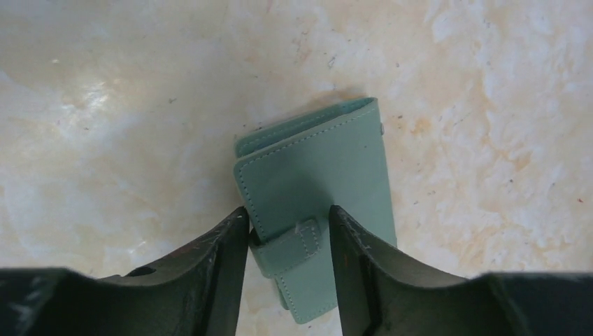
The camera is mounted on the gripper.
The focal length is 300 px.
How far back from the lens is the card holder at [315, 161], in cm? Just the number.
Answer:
14
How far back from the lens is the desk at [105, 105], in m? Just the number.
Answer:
0.12
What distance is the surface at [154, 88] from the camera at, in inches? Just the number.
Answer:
5
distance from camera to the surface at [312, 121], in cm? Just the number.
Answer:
15
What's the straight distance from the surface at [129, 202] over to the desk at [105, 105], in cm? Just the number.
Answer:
4
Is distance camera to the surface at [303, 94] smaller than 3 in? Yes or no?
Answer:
No
